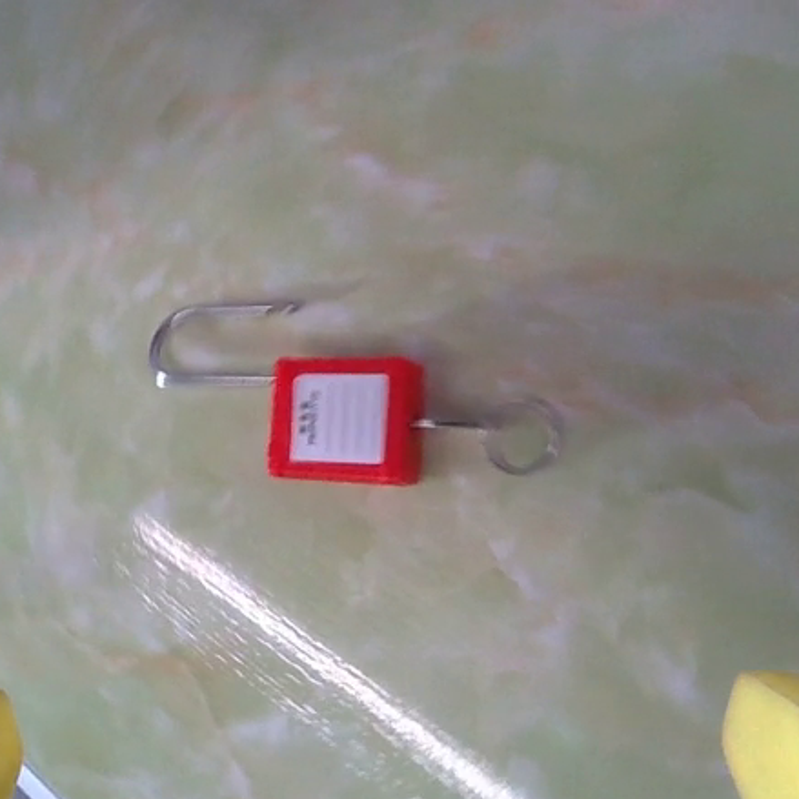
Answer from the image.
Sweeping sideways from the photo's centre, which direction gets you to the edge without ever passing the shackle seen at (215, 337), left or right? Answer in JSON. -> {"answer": "right"}
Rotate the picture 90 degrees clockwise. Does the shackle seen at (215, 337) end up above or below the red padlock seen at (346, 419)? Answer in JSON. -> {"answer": "above"}
